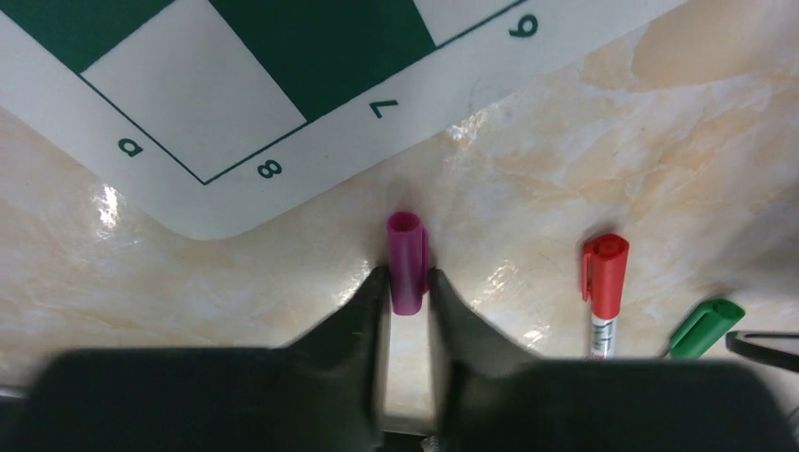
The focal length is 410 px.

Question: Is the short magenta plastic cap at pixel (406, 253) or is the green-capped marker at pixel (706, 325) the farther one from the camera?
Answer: The green-capped marker

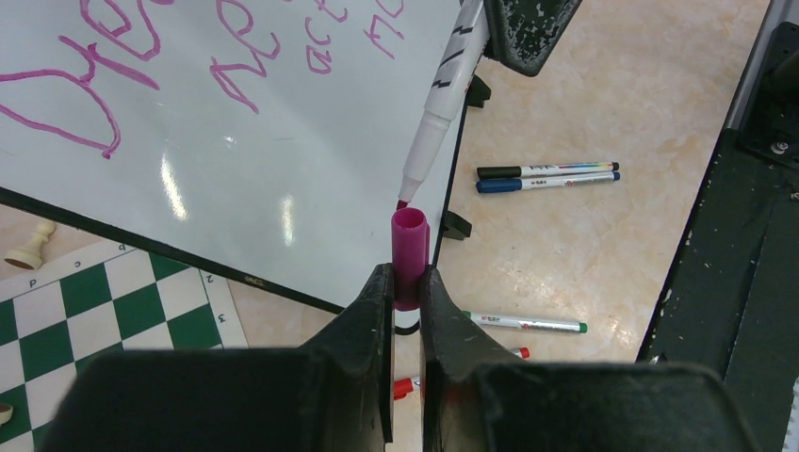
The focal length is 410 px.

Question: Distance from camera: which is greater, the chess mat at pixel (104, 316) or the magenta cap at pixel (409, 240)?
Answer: The chess mat

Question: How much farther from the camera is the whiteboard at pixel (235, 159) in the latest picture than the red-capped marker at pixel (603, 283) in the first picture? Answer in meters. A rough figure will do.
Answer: 0.08 m

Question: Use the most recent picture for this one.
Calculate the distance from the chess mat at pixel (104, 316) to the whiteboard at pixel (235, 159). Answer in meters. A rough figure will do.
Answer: 0.22 m

